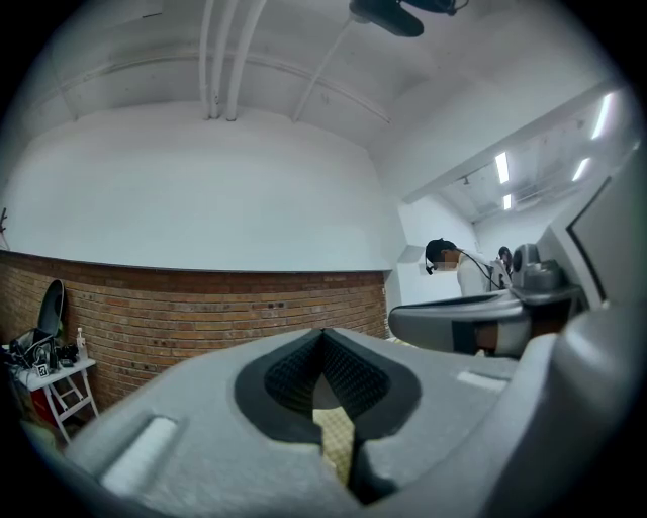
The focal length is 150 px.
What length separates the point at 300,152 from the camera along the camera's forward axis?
1.24 metres

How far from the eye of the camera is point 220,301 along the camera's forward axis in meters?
0.85

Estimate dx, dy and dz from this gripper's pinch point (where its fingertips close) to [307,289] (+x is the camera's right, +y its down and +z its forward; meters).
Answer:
(-0.125, 0.195, 1.031)

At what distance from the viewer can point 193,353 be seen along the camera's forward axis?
69.0cm

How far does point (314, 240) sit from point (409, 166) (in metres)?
1.28

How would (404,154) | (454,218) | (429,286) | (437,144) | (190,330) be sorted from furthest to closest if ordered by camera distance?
(454,218), (429,286), (404,154), (437,144), (190,330)

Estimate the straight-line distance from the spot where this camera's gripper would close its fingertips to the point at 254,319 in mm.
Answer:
1006

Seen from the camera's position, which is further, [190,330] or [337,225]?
[337,225]

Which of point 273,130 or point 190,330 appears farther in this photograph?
point 273,130

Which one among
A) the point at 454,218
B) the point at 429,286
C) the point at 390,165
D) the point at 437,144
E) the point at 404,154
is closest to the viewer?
the point at 437,144

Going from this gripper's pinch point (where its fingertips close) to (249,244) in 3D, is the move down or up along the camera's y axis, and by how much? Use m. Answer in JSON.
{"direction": "up", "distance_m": 0.133}

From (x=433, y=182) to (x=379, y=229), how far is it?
0.70m

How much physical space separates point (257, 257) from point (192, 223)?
0.46 metres

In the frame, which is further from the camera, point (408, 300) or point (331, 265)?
point (408, 300)

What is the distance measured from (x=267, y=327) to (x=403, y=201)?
67.62 inches

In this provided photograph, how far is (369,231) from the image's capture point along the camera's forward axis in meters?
1.41

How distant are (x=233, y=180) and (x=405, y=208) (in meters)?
1.59

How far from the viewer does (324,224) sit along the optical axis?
1182 millimetres

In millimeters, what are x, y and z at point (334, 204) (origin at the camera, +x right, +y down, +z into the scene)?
(93, -452, 1276)

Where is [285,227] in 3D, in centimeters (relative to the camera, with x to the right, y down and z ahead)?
(-26.1, -20.8, 102.9)

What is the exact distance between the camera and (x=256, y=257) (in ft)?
2.94

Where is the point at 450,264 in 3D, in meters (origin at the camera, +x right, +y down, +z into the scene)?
(0.929, 0.054, 0.929)

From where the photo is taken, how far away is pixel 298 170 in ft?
3.89

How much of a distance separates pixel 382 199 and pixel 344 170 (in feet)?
1.81

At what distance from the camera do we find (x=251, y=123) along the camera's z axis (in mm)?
1067

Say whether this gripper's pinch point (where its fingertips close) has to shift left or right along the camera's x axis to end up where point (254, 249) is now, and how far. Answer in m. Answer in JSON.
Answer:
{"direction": "left", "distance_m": 0.437}

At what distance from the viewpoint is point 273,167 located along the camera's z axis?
1083 millimetres
